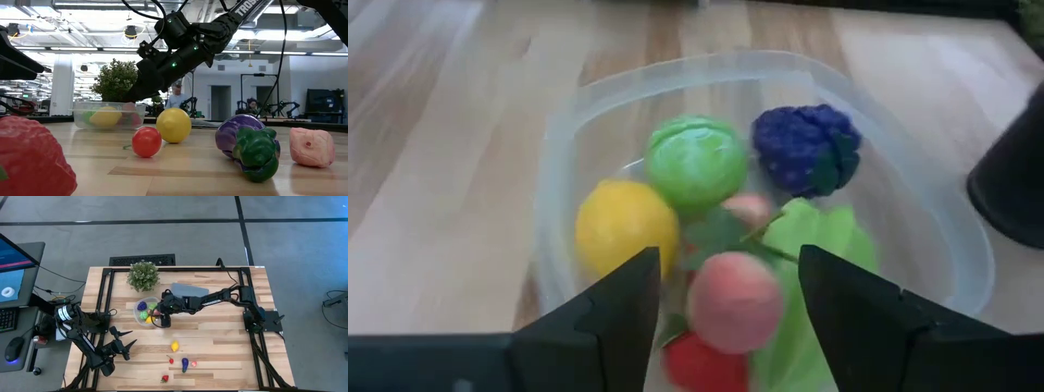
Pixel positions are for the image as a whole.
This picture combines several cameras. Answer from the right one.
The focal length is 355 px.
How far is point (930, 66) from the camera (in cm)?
29.6
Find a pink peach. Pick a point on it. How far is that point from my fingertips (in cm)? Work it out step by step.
Where the fingertips would meet: at (731, 258), depth ≈ 10.9 cm
Pink peach: at (733, 302), depth ≈ 11.9 cm
Ahead = object depth - fingertip depth = 11.9 - 10.9 = 1.0 cm
Right of the fingertips ≈ 0.2 cm
Down from the fingertips ≈ 1.6 cm
Straight-line distance = √(ahead² + right² + down²) = √(1.0² + 0.2² + 1.6²) = 1.9 cm
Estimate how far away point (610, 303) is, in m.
0.069
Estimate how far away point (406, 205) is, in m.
0.184
